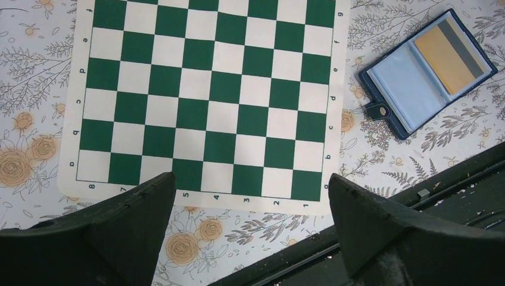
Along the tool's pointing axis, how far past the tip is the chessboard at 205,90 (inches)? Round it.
7 inches.
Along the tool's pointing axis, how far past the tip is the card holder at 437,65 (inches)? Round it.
8 inches.
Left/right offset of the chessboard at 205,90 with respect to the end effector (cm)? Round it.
Left: 6 centimetres.
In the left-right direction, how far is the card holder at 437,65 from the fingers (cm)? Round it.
Right: 24 centimetres.
